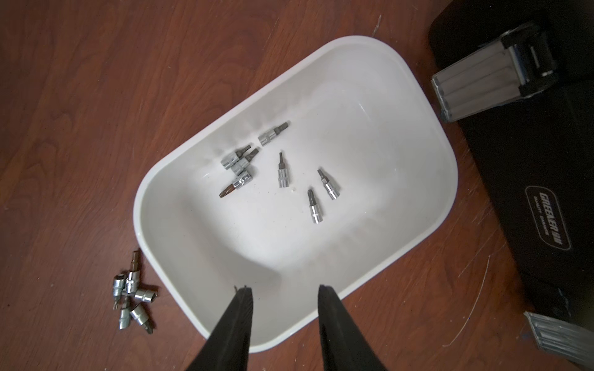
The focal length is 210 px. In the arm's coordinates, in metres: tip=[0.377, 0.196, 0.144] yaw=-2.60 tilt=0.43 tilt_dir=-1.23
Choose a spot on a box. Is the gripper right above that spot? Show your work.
Box: pixel (138, 205)
Where the gripper would land: (277, 226)
Offset right in the image ~ -0.110 m
Offset up in the image ~ 0.030 m
Image right, in the arm's axes = (cos(yaw), sin(yaw)) = (cos(-2.60), sin(-2.60)) = (-0.857, -0.516)
Image up, in the arm's axes = (-sin(yaw), cos(yaw)) = (0.516, -0.857)
Move = offset right * image right + offset up * image up = -0.110 * (-0.857, -0.516) + 0.030 * (0.516, -0.857) = (0.110, 0.031) m
Goal = tip + move = (0.377, 0.196) + (0.110, 0.031) = (0.487, 0.227) m
Distance to move = sqrt(0.110**2 + 0.031**2) = 0.114 m
Lined up (within 0.02 m)? 0.114 >= 0.02, so no
